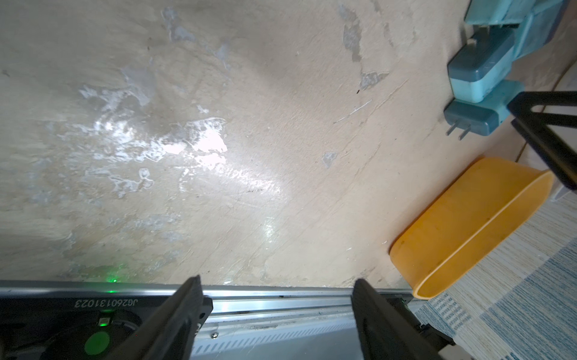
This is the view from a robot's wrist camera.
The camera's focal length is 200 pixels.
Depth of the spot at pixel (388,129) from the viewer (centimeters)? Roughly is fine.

Around 20 cm.

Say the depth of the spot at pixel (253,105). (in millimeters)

Maybe 140 mm.

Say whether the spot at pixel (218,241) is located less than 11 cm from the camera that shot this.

no

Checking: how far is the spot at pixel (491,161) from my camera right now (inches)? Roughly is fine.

Estimated at 12 in.

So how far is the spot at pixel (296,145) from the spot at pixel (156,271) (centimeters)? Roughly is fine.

Approximately 16 cm.

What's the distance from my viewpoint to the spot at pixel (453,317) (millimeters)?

The camera is 632 mm from the spot at pixel (453,317).

